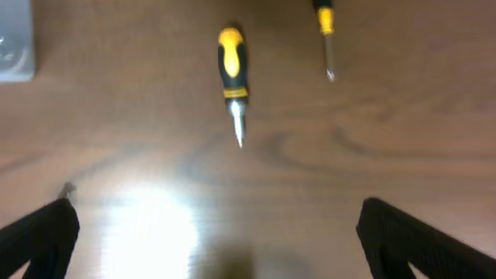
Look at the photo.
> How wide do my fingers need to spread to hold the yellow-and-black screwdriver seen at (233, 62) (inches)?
1 in
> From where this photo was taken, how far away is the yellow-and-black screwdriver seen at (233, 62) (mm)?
291 mm
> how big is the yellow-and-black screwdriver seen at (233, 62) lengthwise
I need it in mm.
105 mm
